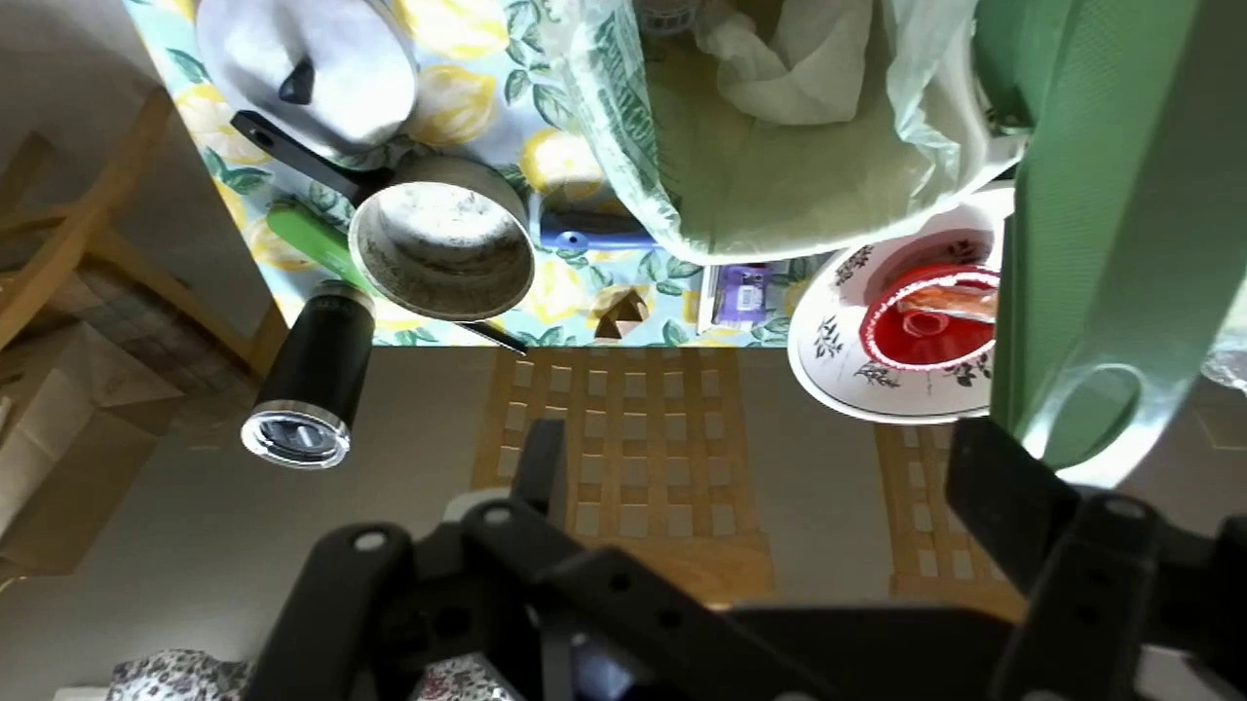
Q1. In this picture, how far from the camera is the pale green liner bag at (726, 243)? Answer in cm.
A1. 42.3 centimeters

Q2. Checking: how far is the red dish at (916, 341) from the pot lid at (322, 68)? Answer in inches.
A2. 23.6 inches

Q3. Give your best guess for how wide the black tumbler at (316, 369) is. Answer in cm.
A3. 8.4 centimeters

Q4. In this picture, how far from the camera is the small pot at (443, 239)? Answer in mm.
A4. 691 millimeters

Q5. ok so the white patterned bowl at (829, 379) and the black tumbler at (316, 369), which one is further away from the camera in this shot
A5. The white patterned bowl

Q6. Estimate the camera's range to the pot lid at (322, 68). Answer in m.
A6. 0.534 meters

